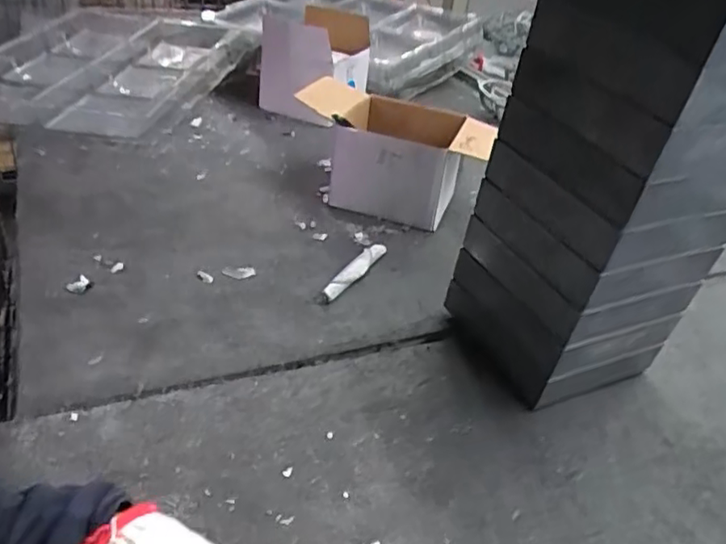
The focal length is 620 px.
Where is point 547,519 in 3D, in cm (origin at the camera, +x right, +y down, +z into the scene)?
(12.0, 16.1, 40.5)

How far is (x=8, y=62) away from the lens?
96.2 centimetres

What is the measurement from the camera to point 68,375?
0.460m

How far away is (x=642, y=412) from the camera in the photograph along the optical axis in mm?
502

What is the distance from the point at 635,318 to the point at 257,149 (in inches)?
23.19

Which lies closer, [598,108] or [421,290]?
[598,108]

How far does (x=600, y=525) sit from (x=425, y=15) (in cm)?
102.7

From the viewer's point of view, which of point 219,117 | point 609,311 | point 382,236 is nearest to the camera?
point 609,311

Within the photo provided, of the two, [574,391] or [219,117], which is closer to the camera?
[574,391]

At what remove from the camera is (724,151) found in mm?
379

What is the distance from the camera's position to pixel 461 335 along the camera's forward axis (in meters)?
0.541

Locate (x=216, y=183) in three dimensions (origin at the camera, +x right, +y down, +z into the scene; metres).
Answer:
(-0.180, -0.109, 0.761)

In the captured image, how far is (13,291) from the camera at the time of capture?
58.52 inches

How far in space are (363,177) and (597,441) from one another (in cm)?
37.8

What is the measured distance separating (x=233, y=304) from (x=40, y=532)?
31.3 centimetres

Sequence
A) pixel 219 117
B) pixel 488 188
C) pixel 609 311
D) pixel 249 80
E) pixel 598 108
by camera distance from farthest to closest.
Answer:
pixel 249 80 > pixel 219 117 > pixel 488 188 > pixel 609 311 > pixel 598 108

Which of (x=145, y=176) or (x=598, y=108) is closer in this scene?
(x=598, y=108)

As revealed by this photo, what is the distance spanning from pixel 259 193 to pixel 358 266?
198mm

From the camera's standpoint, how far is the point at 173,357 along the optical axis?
0.489 meters

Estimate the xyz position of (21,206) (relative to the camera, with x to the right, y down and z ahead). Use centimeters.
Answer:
(-36.0, -6.9, 64.7)

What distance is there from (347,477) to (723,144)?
1.030 ft

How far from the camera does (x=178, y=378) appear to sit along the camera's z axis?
0.471m

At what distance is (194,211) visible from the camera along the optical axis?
0.682 metres
